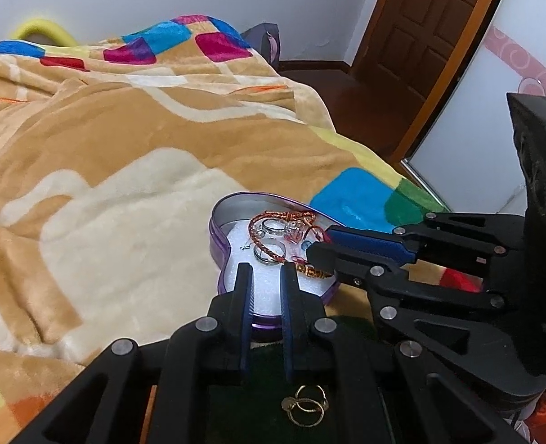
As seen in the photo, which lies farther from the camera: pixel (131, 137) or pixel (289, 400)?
Pixel (131, 137)

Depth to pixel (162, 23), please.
Approximately 514 millimetres

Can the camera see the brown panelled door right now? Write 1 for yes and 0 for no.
1

